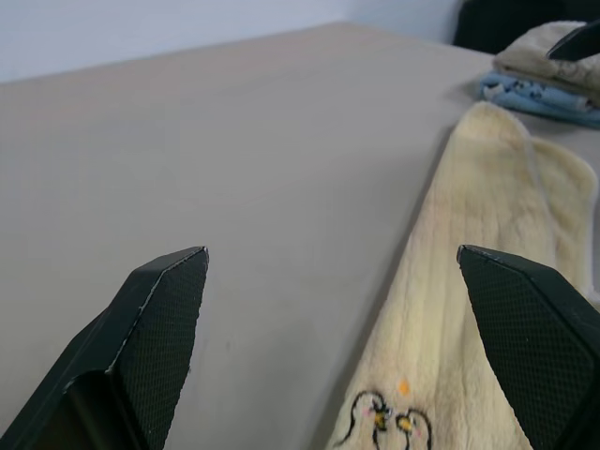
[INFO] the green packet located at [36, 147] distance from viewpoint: not in this picture
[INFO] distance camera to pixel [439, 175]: 0.327 m
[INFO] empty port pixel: not in view
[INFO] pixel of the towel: [436, 286]
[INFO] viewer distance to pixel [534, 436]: 0.069 m
